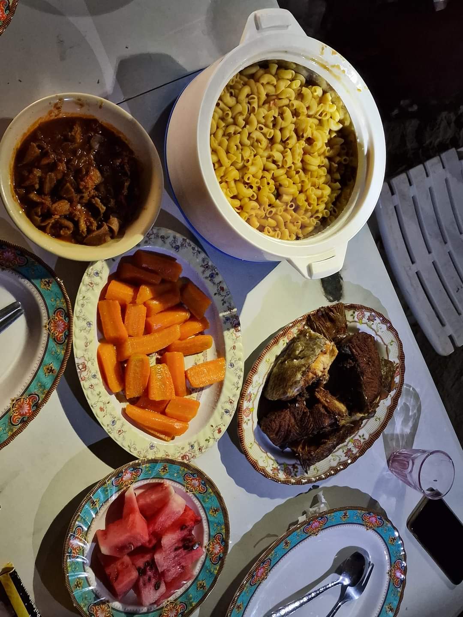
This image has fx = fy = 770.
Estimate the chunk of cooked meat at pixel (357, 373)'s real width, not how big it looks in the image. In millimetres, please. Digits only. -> 74
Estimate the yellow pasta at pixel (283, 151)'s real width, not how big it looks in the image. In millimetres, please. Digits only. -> 231
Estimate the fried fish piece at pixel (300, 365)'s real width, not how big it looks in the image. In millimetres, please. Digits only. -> 72
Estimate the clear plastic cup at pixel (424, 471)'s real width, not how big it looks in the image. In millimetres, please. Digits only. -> 69
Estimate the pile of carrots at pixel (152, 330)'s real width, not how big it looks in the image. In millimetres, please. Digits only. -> 144
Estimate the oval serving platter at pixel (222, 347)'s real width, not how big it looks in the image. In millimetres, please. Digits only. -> 217
